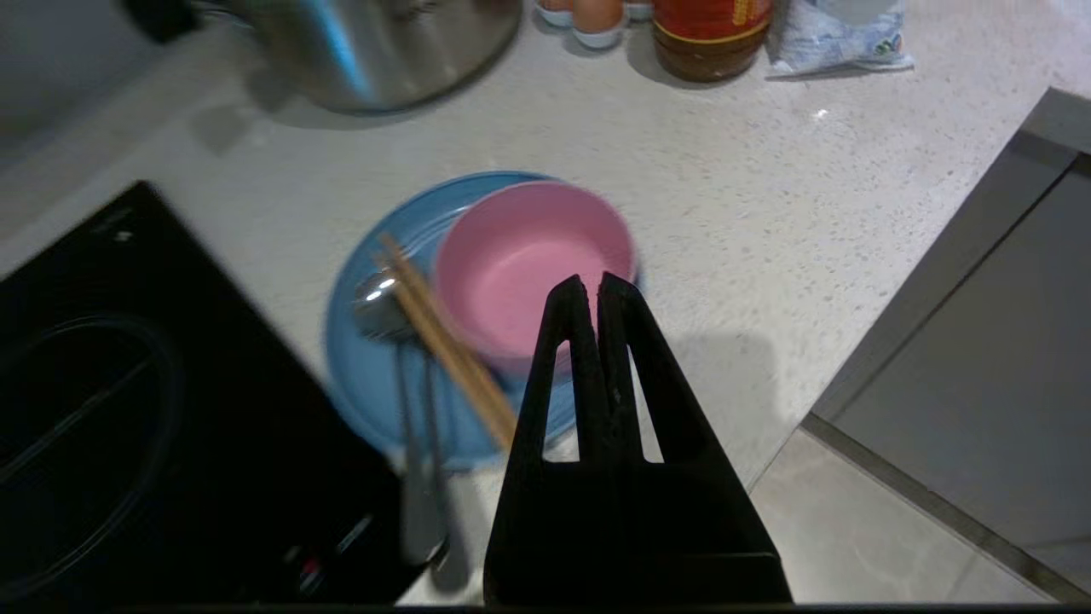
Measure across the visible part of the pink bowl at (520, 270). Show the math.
Physical span ≈ 10.9 cm
Endpoints: (453, 328), (603, 200)
Span in the image = √((603 - 453)² + (328 - 200)²) = 197 px
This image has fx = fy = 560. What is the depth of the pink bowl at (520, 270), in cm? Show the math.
Distance from the camera = focal length × physical span / span in the image = 560 × 10.9 / 197 = 31.0 cm
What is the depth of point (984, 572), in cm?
94.0
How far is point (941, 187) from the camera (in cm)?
32.4
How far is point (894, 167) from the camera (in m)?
0.338
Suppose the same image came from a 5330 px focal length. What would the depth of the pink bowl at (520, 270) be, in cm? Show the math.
Distance from the camera = focal length × physical span / span in the image = 5330 × 10.9 / 197 = 294.9 cm
